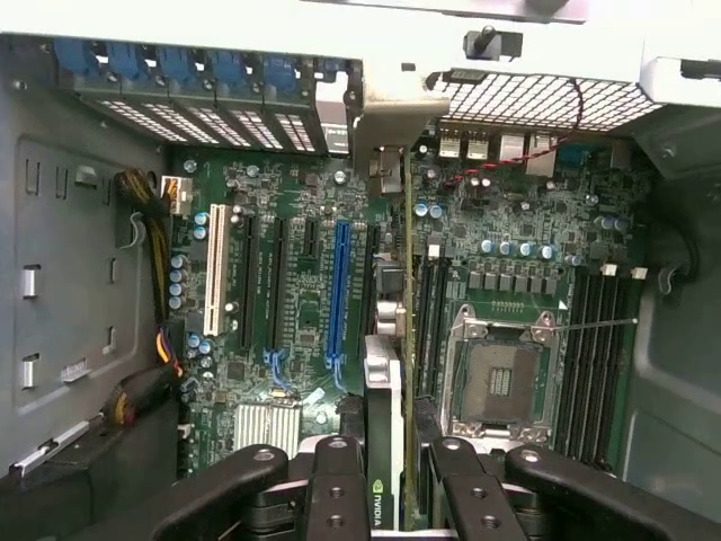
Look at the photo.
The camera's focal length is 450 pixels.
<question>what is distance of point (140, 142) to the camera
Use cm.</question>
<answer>26.0cm</answer>
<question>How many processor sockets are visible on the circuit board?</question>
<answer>One processor socket</answer>
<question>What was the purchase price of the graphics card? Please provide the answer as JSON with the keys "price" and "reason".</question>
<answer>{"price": null, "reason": "The purchase price cannot be determined from the photo."}</answer>
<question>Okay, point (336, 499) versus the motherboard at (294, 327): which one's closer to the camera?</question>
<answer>point (336, 499)</answer>
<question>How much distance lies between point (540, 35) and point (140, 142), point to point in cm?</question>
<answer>22.1cm</answer>
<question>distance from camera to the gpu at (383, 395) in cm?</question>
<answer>13.7cm</answer>
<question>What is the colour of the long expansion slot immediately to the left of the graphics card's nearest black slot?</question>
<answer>Blue</answer>
